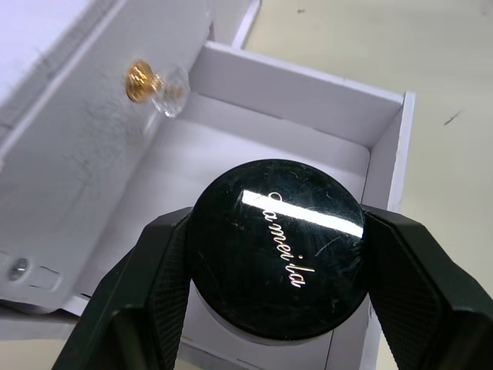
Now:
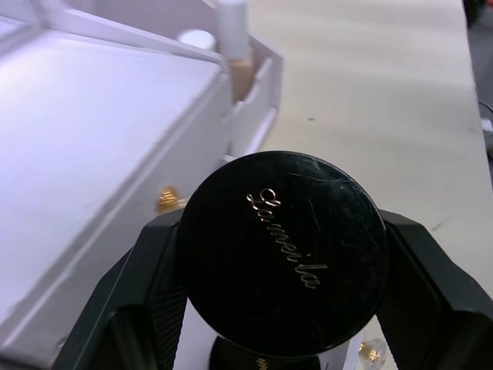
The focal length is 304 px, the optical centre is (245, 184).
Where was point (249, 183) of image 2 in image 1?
moved
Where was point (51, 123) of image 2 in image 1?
out of view
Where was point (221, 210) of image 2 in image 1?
moved
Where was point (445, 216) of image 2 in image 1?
[459, 106]
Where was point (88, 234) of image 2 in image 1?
[22, 106]
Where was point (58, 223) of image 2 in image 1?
out of view
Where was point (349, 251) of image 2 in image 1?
on the gripper
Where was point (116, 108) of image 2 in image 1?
out of view
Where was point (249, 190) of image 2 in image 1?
moved
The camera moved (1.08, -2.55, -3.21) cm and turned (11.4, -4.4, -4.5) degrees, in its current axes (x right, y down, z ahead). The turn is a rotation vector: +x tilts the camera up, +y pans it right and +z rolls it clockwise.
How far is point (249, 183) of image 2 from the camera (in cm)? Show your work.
Match in image 1: it moved, so can't triangulate
Depth ~ 7.3 cm
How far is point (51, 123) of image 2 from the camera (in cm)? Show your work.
Match in image 1: out of view, so can't triangulate
Depth ~ 14.1 cm
